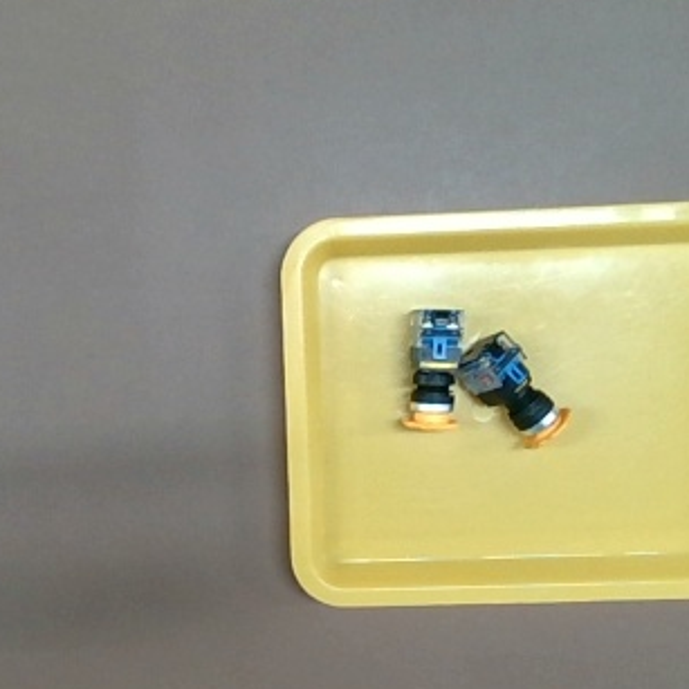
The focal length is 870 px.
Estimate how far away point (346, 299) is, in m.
0.598
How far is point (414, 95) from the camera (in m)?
0.571
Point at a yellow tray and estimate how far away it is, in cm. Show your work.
Position in the image: (651, 313)
Edge pixels: (539, 211), (552, 599)
Size in the image = sqrt((552 - 539)^2 + (599 - 211)^2) = 388 px
True size ≈ 26.1 cm
Depth = focal length * true size / size in the image = 870 * 26.1 / 388 = 58.5 cm
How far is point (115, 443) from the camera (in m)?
0.626
